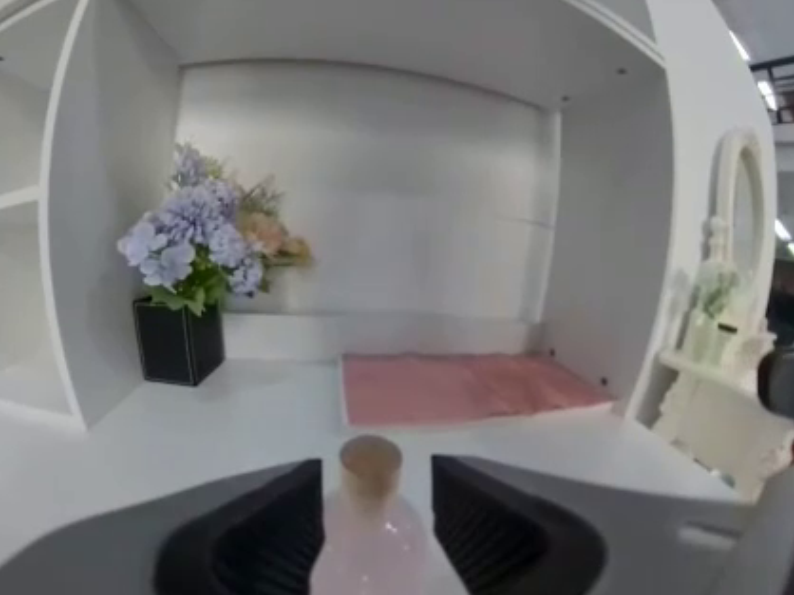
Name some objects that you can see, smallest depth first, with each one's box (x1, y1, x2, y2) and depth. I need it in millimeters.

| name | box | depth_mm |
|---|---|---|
| purple flower bouquet | [118, 143, 312, 316] | 251 |
| black flower pot | [133, 298, 224, 386] | 329 |
| pink cloth | [342, 355, 610, 426] | 357 |

